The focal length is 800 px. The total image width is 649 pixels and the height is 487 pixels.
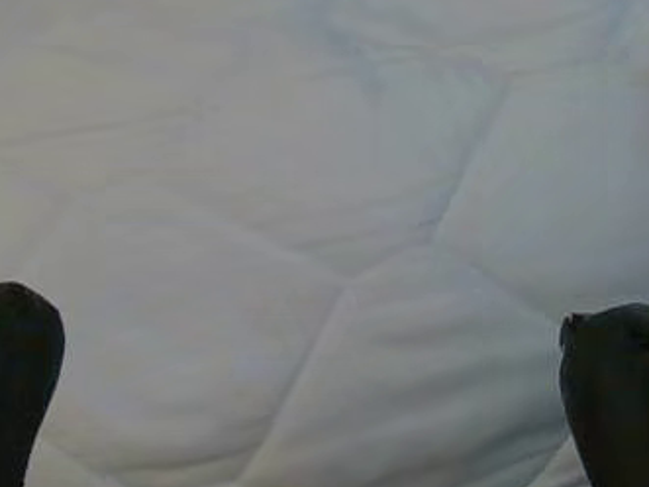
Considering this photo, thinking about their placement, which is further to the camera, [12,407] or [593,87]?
[593,87]

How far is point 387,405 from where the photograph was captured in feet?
0.960

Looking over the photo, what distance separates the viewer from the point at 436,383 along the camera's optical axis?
29.4 cm

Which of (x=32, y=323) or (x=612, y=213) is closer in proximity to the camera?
(x=32, y=323)

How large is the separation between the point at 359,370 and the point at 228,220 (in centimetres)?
7.6

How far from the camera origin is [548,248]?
30.0 cm

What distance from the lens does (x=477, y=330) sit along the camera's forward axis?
0.972 ft

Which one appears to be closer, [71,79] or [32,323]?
[32,323]

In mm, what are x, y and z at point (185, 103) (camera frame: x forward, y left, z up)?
(337, 60, 59)

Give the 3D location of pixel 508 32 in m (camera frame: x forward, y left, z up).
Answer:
(0.336, -0.074, 0.085)

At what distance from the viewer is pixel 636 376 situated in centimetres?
8.7

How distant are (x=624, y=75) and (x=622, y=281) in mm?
81

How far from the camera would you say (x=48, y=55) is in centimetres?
36.5

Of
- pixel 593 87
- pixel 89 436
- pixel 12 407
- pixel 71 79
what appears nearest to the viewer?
pixel 12 407

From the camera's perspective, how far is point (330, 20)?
1.155 ft

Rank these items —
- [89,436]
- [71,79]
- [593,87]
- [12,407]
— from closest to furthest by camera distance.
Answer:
[12,407], [89,436], [593,87], [71,79]

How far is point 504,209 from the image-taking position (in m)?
0.304

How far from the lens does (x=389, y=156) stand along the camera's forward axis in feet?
1.029

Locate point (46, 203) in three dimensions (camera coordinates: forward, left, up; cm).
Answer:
(31.9, 11.5, 1.6)

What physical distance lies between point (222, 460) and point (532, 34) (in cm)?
20.8

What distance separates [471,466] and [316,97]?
0.516ft

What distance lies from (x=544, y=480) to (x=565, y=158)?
0.124 m

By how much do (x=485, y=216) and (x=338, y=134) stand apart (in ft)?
0.216
